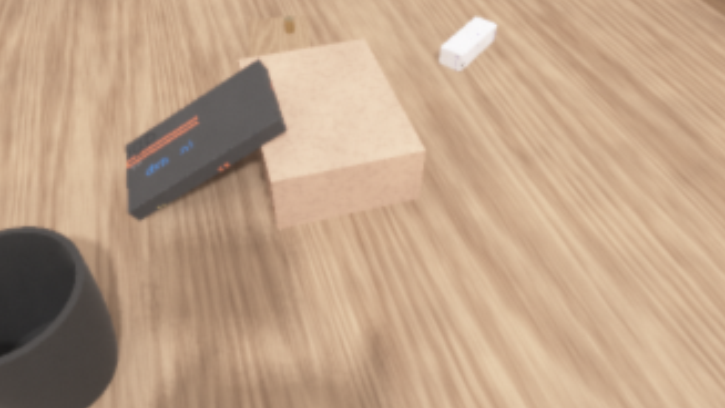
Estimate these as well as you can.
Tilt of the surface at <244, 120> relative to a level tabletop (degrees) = 27°
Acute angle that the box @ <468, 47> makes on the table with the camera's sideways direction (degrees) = 53°
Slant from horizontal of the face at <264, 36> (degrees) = 0°
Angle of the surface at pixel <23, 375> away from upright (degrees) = 1°
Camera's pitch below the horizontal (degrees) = 49°
